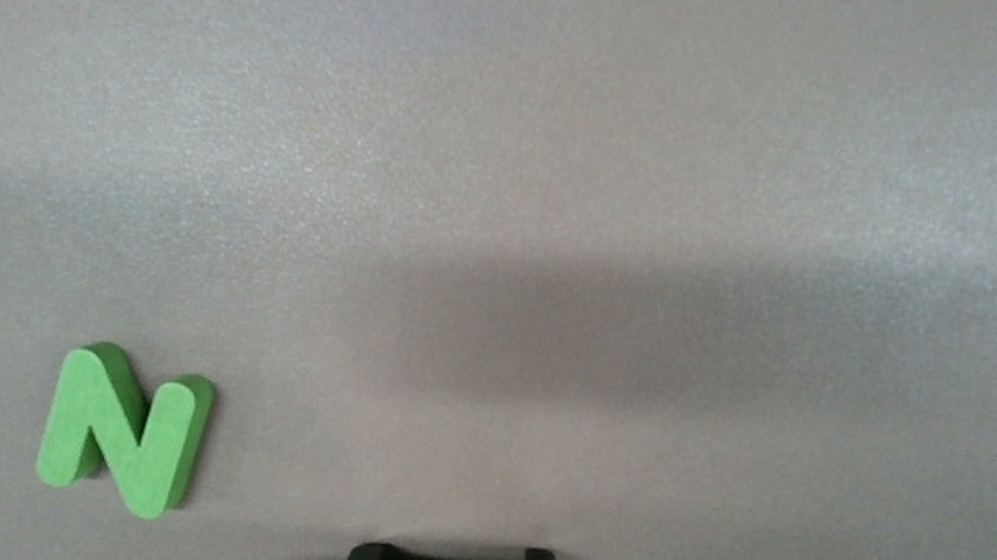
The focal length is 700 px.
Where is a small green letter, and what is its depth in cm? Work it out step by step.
Pixel: (101, 424)
Edge pixels: (52, 404), (194, 455)
Size in pixels = √((194 - 52)² + (455 - 404)²) = 151 px
True size ≈ 3.1 cm
Distance from the camera = focal length · true size / size in pixels = 700 · 3.1 / 151 = 14.4 cm
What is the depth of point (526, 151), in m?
0.14
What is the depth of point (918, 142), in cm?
14.2
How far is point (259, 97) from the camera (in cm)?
14.3
